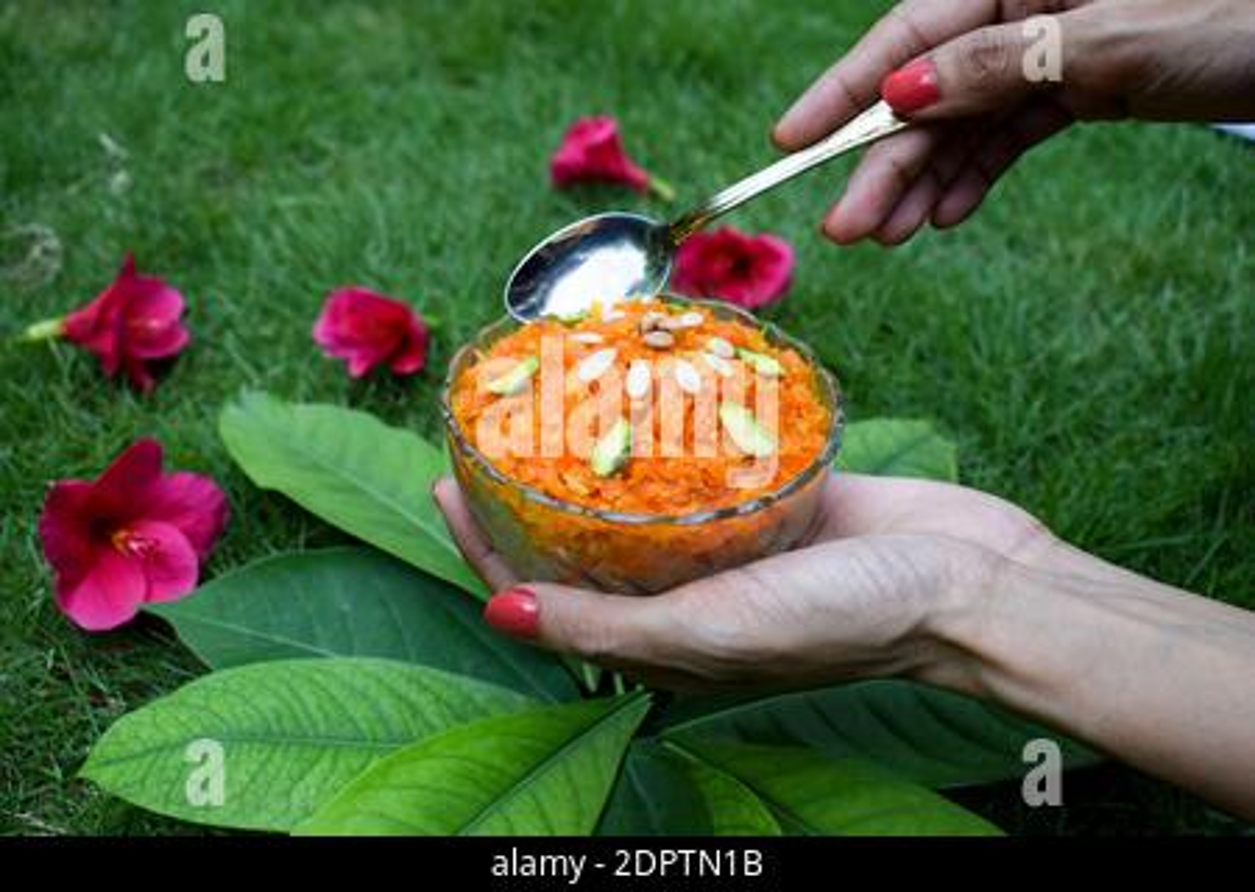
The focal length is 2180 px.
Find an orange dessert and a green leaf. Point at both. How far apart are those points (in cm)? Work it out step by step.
Orange dessert: at (640, 441), depth ≈ 55.8 cm
Green leaf: at (283, 737), depth ≈ 60.0 cm
Difference across the image ≈ 12.7 cm
Depth difference = 60.0 - 55.8 = 4.2 cm
Total distance = √(difference across the image² + depth difference²) = √(12.7² + 4.2²) = 13.4 cm
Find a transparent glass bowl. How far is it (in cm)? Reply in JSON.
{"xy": [634, 533], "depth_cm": 55.1}
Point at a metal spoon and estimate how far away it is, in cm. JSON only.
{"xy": [651, 241], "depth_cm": 68.0}
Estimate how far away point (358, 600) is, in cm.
67.5
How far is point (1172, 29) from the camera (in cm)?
65.4
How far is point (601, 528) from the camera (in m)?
0.551
